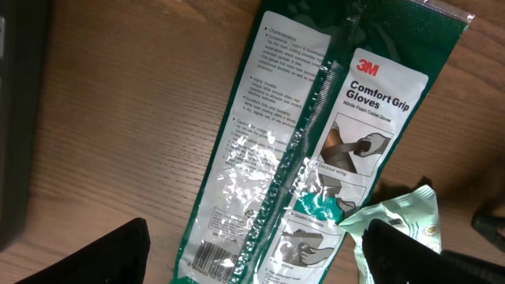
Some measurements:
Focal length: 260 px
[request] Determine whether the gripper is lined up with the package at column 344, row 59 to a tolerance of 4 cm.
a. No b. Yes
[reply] a.
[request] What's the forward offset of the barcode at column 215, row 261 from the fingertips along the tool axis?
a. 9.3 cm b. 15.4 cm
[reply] a.
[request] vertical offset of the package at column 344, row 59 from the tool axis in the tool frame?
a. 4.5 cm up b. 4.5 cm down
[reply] a.
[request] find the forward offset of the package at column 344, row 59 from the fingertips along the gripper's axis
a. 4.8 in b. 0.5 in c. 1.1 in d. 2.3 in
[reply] a.
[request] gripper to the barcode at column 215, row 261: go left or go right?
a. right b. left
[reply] b.
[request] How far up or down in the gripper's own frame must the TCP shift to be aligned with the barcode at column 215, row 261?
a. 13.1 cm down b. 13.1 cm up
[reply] a.
